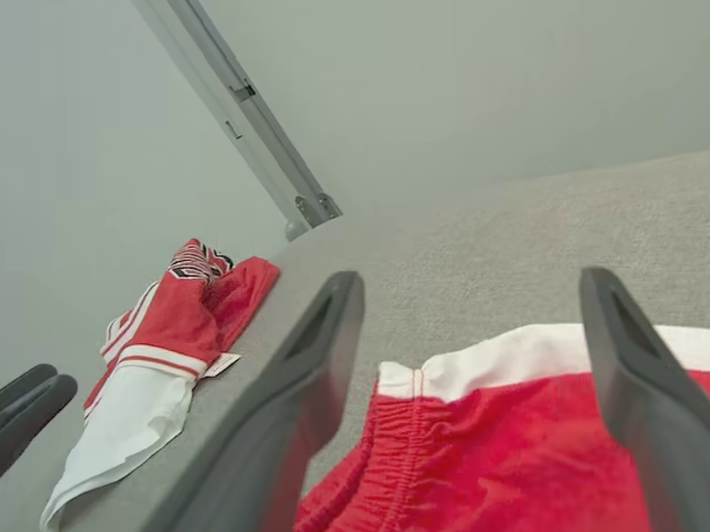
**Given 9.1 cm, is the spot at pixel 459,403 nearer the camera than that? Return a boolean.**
false

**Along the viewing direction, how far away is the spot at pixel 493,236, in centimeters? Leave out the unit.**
38

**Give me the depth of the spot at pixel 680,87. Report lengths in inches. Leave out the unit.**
24

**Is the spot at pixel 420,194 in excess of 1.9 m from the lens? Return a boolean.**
false

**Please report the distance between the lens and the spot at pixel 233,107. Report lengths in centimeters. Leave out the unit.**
108

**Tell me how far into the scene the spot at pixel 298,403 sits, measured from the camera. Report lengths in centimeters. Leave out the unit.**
8

